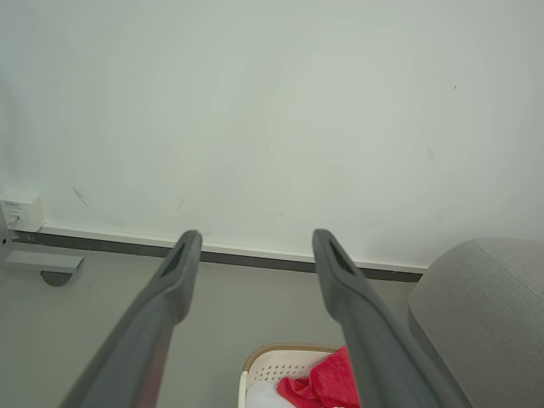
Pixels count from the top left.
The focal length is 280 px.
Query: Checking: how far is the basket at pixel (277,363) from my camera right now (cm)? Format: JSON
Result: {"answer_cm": 48.1}
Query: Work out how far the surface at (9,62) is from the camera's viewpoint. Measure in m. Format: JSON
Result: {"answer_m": 0.528}
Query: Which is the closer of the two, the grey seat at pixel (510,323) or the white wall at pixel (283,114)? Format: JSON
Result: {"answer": "grey seat"}
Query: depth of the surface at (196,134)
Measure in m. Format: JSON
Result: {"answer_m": 0.653}
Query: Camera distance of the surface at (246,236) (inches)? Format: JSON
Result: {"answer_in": 31.8}
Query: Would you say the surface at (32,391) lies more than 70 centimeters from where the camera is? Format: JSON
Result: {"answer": false}
